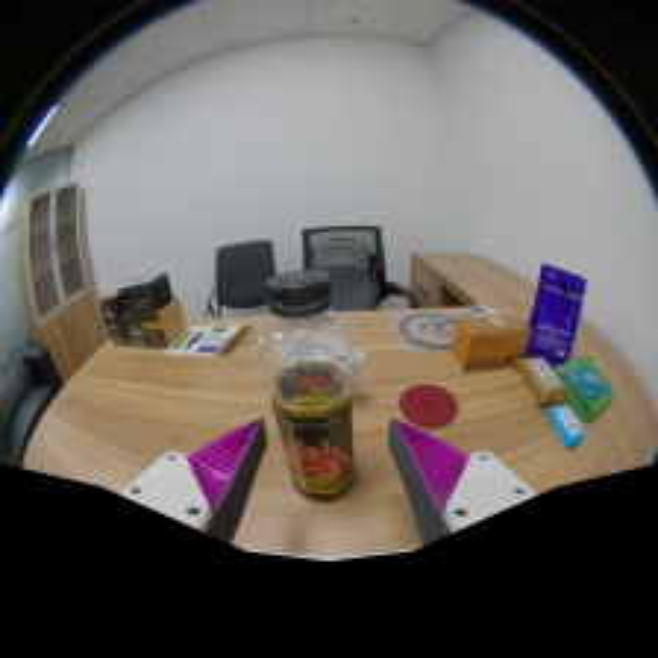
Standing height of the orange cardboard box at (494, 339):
7.8 cm
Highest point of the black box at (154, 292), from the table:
16.8 cm
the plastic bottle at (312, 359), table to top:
22.3 cm
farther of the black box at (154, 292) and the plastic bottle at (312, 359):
the black box
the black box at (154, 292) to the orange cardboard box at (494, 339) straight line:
69.1 cm
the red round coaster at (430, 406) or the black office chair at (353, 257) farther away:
the black office chair
